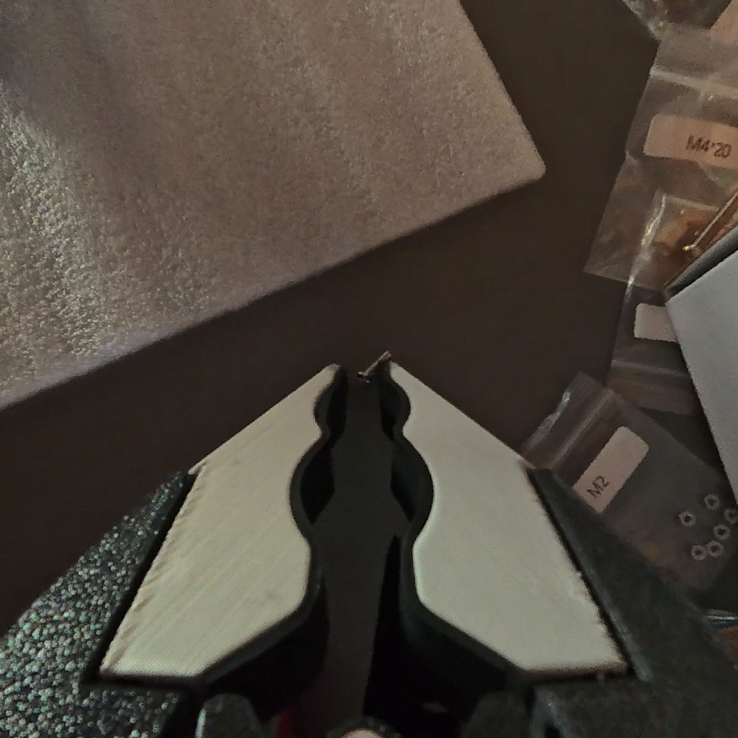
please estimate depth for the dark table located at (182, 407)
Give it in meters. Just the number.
0.154
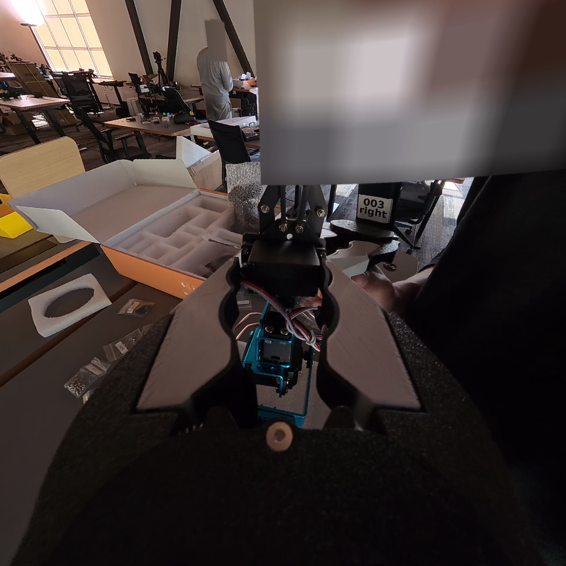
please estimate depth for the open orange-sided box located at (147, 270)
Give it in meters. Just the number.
0.494
